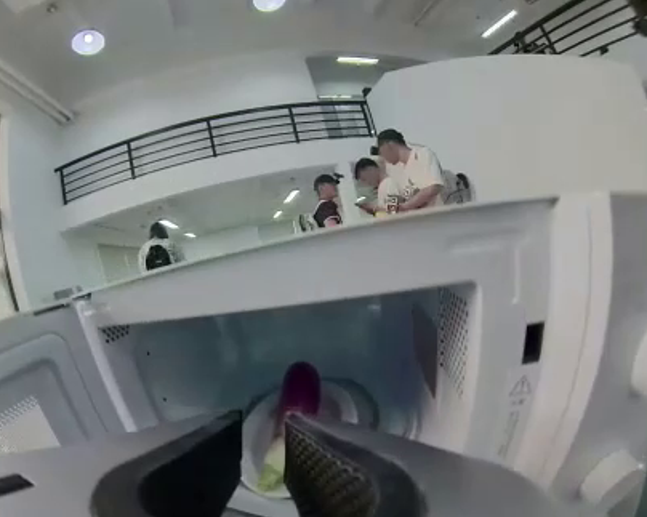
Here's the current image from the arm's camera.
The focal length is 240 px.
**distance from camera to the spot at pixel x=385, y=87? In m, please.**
It's roughly 3.70 m from the lens.

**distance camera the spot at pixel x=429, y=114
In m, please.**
It's 3.05 m away.

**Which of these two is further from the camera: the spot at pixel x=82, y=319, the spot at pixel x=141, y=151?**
It's the spot at pixel x=141, y=151.

